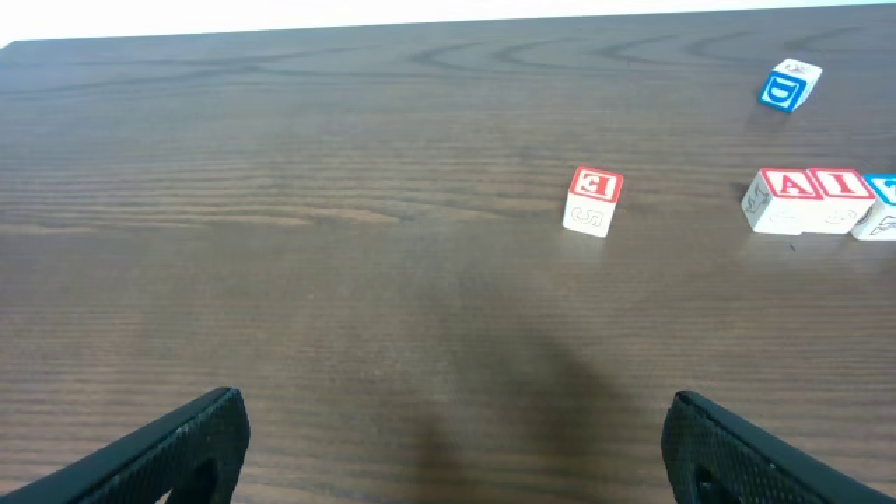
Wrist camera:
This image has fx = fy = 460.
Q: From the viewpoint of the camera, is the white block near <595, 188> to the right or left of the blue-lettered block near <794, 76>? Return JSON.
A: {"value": "left"}
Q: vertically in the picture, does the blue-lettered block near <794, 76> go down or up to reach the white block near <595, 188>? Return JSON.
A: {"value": "down"}
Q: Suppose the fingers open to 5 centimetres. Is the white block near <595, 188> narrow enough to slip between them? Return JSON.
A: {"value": true}
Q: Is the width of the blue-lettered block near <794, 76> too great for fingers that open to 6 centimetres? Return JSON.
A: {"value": false}
